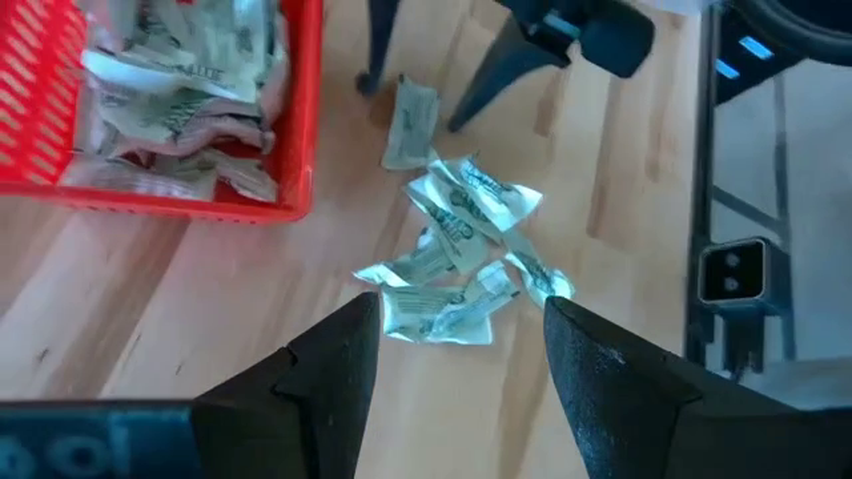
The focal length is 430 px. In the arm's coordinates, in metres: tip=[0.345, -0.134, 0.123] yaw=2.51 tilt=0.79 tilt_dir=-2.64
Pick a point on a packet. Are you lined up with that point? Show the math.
Packet: at (507, 201)
Going straight down, the gripper lands at: (355, 358)
Gap right in the image ≈ 0.075 m
Gap up in the image ≈ 0.087 m
Image right, in the arm's axes = (cos(yaw), sin(yaw)) = (cos(2.51), sin(2.51)) = (-0.807, 0.590)
Image up, in the arm's axes = (-sin(yaw), cos(yaw)) = (-0.590, -0.807)
Move = gap right · image right + gap up · image up = 0.075 · (-0.807, 0.590) + 0.087 · (-0.590, -0.807) = (-0.112, -0.026) m
Target = tip + move = (0.345, -0.134) + (-0.112, -0.026) = (0.233, -0.160) m
Distance to move = √((-0.112)² + (-0.026)²) = 0.115 m
Lined up (within 0.02 m)? 0.115 ≥ 0.02, so no
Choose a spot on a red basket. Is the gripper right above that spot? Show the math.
Red basket: at (43, 24)
Going straight down, the gripper lands at: (355, 358)
Gap right in the image ≈ -0.147 m
Gap up in the image ≈ 0.127 m
Image right, in the arm's axes = (cos(yaw), sin(yaw)) = (cos(2.51), sin(2.51)) = (-0.807, 0.590)
Image up, in the arm's axes = (-sin(yaw), cos(yaw)) = (-0.590, -0.807)
Move = gap right · image right + gap up · image up = -0.147 · (-0.807, 0.590) + 0.127 · (-0.590, -0.807) = (0.044, -0.189) m
Target = tip + move = (0.345, -0.134) + (0.044, -0.189) = (0.389, -0.323) m
Distance to move = √(0.044² + (-0.189)²) = 0.194 m
Lined up (within 0.02 m)? 0.194 ≥ 0.02, so no
